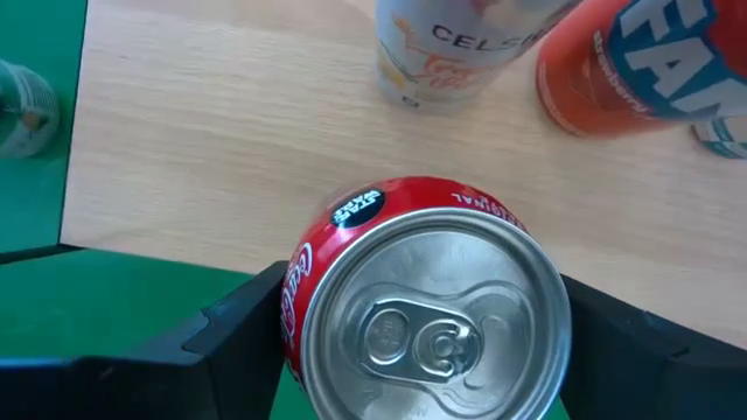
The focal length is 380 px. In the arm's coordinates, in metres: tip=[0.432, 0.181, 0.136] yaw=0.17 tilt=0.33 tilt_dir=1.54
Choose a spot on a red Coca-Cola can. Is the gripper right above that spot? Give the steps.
Red Coca-Cola can: at (426, 327)
Going straight down, the gripper lands at: (411, 279)
Gap right in the image ≈ -0.002 m
Gap up in the image ≈ -0.002 m
Image right, in the arm's axes = (cos(yaw), sin(yaw)) = (cos(0.17), sin(0.17)) = (0.986, 0.169)
Image up, in the arm's axes = (-sin(yaw), cos(yaw)) = (-0.169, 0.986)
Move = gap right × image right + gap up × image up = -0.002 × (0.986, 0.169) + (-0.002) × (-0.169, 0.986) = (-0.002, -0.002) m
New position = tip + move = (0.432, 0.181) + (-0.002, -0.002) = (0.430, 0.179) m
Distance to move = √((-0.002)² + (-0.002)²) = 0.003 m
Lined up (within 0.02 m)? 0.003 < 0.02, so yes
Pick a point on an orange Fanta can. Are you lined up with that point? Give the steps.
Orange Fanta can: at (630, 64)
Going straight down, the gripper lands at: (411, 279)
Gap right in the image ≈ 0.073 m
Gap up in the image ≈ 0.068 m
Image right, in the arm's axes = (cos(yaw), sin(yaw)) = (cos(0.17), sin(0.17)) = (0.986, 0.169)
Image up, in the arm's axes = (-sin(yaw), cos(yaw)) = (-0.169, 0.986)
Move = gap right × image right + gap up × image up = 0.073 × (0.986, 0.169) + 0.068 × (-0.169, 0.986) = (0.060, 0.079) m
New position = tip + move = (0.432, 0.181) + (0.060, 0.079) = (0.492, 0.260) m
Distance to move = √(0.060² + 0.079²) = 0.099 m
Lined up (within 0.02 m)? 0.099 ≥ 0.02, so no
